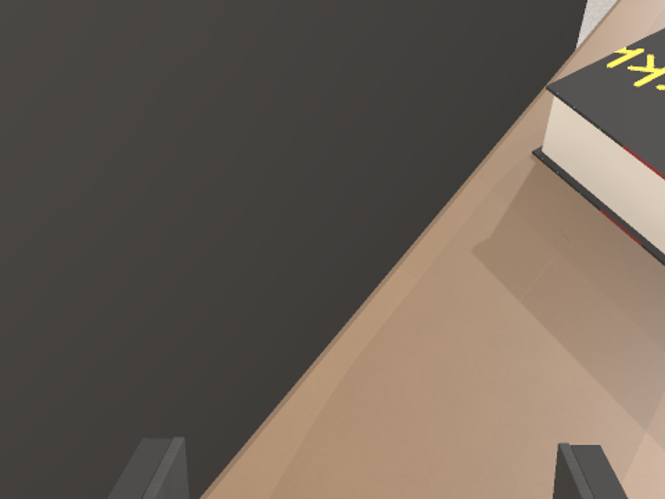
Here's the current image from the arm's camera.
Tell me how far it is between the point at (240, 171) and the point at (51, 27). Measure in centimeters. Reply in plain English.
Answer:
Around 18.9 cm.
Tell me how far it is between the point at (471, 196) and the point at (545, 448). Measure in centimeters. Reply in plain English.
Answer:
Around 7.0 cm.
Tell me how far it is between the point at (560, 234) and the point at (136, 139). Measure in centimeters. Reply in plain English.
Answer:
Around 29.3 cm.
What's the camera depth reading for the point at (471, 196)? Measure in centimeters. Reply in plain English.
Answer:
Approximately 18.5 cm.
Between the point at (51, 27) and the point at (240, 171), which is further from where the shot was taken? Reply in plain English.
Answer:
Looks like the point at (240, 171).
